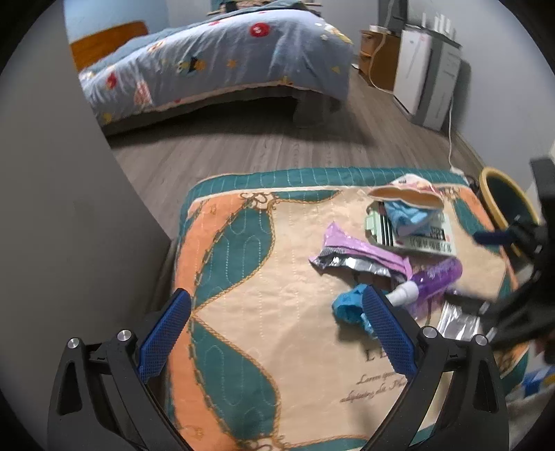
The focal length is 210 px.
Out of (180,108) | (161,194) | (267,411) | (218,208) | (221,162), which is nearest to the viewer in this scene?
(267,411)

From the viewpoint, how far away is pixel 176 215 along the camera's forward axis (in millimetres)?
594

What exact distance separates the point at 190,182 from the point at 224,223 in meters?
0.499

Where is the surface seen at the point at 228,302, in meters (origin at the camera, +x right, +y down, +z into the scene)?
(-0.053, 0.077, 0.212)

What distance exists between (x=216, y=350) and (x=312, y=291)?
0.118 m

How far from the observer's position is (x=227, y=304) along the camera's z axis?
21.1cm

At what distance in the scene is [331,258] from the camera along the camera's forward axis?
224mm

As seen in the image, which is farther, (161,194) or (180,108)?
(180,108)

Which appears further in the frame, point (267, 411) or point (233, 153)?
point (233, 153)

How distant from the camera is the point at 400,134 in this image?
0.844 metres

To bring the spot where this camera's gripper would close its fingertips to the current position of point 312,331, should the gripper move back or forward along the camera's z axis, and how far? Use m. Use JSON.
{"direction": "forward", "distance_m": 0.063}

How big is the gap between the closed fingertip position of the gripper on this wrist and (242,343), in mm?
102

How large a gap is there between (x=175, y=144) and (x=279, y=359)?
0.966 meters

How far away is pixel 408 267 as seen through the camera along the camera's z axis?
0.199 m

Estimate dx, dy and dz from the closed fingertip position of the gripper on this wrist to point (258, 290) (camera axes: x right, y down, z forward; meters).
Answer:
(-0.021, 0.031, 0.090)

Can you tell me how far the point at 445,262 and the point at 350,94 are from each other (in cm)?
136.0

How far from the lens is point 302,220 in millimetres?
270

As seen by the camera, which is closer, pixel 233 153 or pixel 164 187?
pixel 164 187

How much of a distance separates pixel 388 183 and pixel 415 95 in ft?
3.369

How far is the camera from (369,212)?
26.4cm

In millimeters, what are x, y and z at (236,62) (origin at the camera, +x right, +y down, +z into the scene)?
(-164, -648, 635)

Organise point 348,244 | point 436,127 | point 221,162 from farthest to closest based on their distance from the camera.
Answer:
point 436,127 > point 221,162 > point 348,244

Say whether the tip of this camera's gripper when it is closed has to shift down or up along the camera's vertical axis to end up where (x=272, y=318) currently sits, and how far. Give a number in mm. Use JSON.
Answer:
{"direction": "down", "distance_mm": 55}

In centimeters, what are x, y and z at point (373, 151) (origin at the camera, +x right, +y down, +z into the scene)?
(37.5, -30.6, 74.6)

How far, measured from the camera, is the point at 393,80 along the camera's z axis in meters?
1.187

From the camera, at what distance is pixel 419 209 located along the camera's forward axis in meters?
0.209

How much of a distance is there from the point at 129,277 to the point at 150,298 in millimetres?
84
